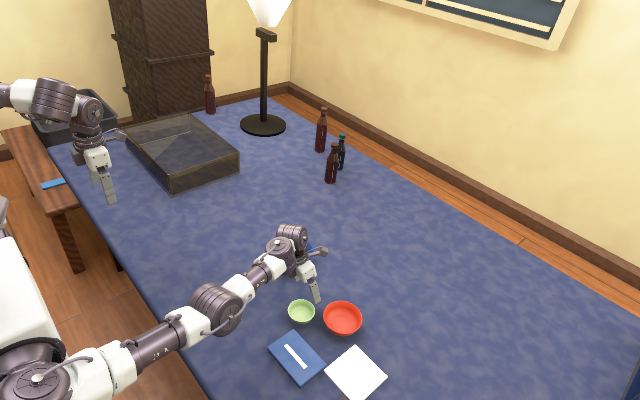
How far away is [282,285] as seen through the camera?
1.32 metres

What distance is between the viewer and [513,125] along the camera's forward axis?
2.91 meters

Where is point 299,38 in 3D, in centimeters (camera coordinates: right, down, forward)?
(-22.5, -177.3, 429.6)

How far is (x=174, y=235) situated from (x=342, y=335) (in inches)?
28.85

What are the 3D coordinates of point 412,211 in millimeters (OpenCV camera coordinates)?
(408, 51, 1725)

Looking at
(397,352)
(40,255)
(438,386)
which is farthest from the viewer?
(40,255)

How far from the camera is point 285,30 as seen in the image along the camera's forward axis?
168.42 inches

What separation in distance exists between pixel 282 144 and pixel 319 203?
1.729ft

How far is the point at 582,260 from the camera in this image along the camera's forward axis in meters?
2.71

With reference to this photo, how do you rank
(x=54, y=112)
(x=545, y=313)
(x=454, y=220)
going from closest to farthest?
(x=54, y=112) → (x=545, y=313) → (x=454, y=220)

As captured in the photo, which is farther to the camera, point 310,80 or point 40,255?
point 310,80

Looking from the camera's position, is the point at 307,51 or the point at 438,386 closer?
the point at 438,386

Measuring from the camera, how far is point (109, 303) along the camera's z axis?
2.07m

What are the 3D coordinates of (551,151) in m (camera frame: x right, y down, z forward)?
(1.643, -0.344, 2.777)

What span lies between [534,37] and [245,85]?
2838 millimetres

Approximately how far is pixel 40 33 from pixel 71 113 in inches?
105.15

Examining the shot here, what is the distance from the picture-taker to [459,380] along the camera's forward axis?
1.11m

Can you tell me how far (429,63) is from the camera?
3.24m

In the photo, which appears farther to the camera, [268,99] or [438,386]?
[268,99]

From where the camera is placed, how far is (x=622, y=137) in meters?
2.44

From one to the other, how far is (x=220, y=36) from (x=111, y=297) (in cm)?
271.6

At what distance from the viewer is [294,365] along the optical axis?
3.549 ft

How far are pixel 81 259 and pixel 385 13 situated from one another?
9.742 feet
